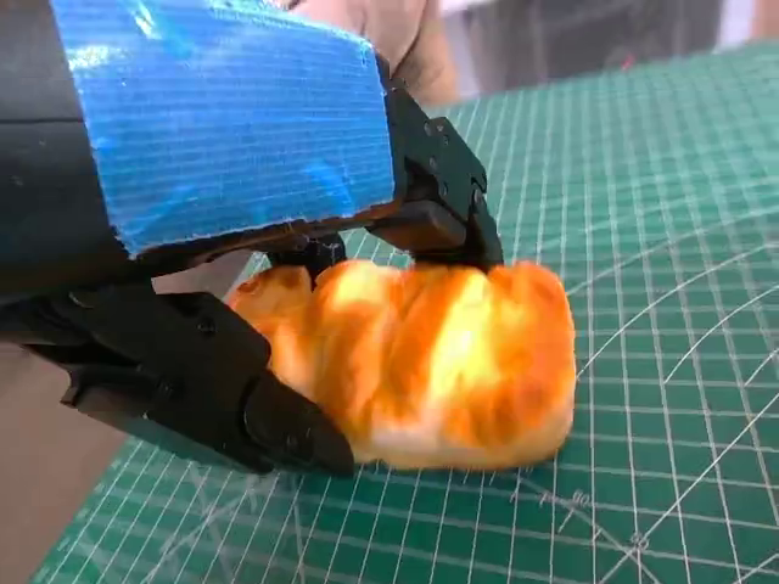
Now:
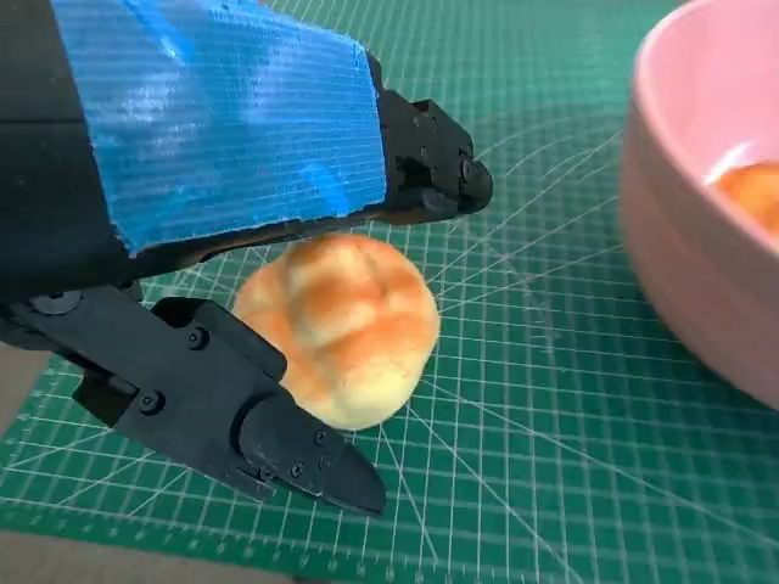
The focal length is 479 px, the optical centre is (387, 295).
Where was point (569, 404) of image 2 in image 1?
out of view
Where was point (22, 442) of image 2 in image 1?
out of view
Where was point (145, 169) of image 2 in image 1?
on the gripper
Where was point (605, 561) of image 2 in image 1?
out of view
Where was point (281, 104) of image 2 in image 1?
moved
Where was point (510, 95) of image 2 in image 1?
[666, 211]
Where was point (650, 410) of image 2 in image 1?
out of view
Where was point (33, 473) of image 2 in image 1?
out of view
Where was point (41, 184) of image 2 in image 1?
on the gripper
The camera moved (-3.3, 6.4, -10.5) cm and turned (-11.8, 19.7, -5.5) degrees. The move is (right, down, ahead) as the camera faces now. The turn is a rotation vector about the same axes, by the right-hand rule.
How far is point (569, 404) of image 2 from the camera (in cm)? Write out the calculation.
In image 1: out of view, so can't triangulate
Depth ≈ 18.8 cm
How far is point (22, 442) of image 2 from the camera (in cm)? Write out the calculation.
In image 1: out of view, so can't triangulate
Depth ≈ 18.1 cm
